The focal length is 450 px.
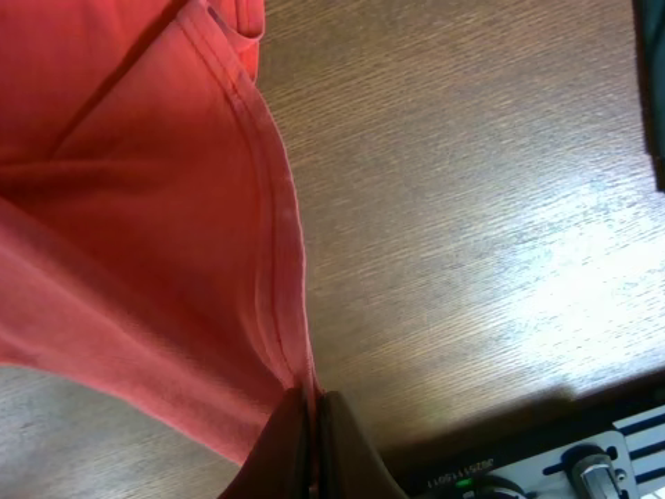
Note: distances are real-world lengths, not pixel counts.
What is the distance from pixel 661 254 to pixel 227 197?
10.26 inches

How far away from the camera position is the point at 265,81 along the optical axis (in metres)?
0.239

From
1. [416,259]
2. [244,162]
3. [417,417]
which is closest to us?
[244,162]

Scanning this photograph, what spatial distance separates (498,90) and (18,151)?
0.864ft

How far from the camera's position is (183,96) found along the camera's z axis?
230mm

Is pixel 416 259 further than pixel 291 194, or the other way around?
pixel 416 259

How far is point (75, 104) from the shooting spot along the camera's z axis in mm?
230

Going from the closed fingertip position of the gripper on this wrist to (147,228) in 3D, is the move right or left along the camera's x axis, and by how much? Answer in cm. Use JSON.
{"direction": "left", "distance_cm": 9.8}

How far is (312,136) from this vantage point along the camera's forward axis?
0.248 m

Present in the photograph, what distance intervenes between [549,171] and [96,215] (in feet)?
0.842

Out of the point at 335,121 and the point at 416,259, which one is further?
the point at 416,259

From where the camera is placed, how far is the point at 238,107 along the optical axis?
0.234 meters

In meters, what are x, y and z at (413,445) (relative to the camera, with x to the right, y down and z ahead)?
(0.055, 0.133, 0.306)

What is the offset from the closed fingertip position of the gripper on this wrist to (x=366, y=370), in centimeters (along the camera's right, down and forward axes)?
(2.6, 4.3, 19.4)

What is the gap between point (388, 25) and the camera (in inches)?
9.28

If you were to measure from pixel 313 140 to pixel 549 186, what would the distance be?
13.8 cm

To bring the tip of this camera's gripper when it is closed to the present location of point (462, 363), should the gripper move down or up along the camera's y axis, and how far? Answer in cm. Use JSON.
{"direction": "down", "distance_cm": 3.9}

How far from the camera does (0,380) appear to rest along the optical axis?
27.7 centimetres

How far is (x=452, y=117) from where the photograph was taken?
0.250 metres

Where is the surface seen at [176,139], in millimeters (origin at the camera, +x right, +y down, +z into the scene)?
(-83, -59, 236)

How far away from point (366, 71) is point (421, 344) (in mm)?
166

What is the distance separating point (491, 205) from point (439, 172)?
1.44 inches

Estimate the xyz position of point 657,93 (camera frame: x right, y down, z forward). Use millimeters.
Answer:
(173, -83, 246)

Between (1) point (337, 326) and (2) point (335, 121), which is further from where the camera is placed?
(1) point (337, 326)

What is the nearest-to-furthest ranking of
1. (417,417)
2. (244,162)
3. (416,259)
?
(244,162) → (416,259) → (417,417)

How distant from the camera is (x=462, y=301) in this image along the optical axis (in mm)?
280

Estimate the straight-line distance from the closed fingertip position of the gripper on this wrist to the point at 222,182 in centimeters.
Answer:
17.4
